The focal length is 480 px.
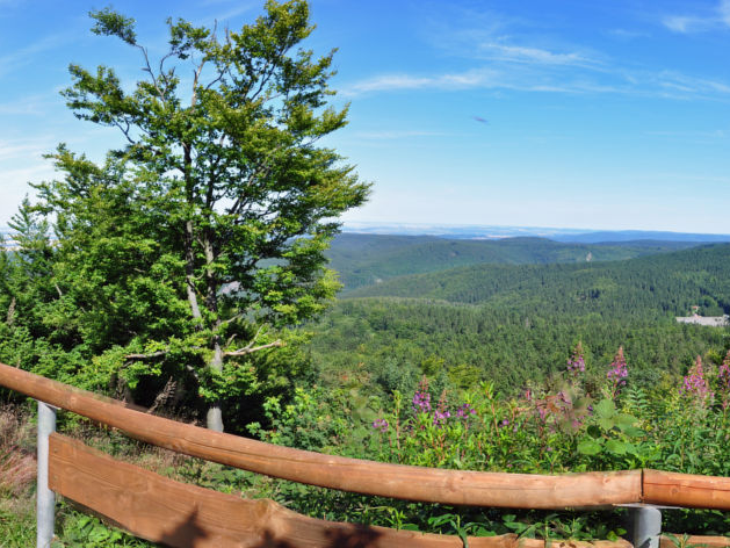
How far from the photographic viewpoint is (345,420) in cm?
394

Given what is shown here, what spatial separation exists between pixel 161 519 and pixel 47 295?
20514mm

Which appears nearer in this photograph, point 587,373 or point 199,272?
point 587,373

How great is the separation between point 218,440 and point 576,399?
220 centimetres

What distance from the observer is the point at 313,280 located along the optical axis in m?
16.3

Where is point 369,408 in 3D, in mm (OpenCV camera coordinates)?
(34, 1048, 3742)

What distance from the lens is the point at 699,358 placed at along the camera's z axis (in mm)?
3618

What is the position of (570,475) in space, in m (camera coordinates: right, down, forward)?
(0.58, 0.57, 1.36)

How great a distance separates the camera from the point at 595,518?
194 centimetres

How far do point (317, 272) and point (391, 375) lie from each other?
34.3m

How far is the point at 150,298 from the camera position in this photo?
14.5 m

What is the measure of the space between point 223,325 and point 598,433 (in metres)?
13.8

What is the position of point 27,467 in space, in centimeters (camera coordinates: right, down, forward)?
(-174, 100, 243)

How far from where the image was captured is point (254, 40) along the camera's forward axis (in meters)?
14.2

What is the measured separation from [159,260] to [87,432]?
439 inches

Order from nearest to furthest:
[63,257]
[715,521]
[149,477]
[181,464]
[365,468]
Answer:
[365,468], [149,477], [715,521], [181,464], [63,257]

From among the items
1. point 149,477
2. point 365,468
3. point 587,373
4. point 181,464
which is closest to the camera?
point 365,468

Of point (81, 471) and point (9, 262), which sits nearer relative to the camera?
point (81, 471)

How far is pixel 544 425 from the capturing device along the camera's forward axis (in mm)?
2615

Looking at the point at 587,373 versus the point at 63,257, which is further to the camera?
the point at 63,257

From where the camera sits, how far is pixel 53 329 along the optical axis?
1799cm

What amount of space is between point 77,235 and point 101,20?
6394 mm

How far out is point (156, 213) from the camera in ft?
44.1
